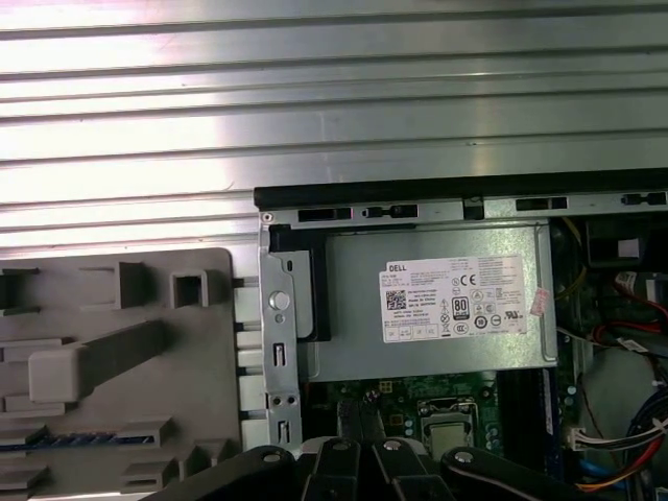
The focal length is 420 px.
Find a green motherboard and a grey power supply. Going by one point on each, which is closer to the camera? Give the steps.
Green motherboard: at (419, 390), depth ≈ 35.6 cm
Grey power supply: at (433, 304), depth ≈ 21.8 cm
Depths: 21.8 < 35.6
Closer to the camera: grey power supply
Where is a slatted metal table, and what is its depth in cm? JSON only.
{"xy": [314, 84], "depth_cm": 37.9}
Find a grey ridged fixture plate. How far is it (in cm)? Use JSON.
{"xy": [116, 344], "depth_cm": 28.4}
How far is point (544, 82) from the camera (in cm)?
38.3
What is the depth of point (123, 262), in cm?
33.3
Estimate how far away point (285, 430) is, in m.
0.201
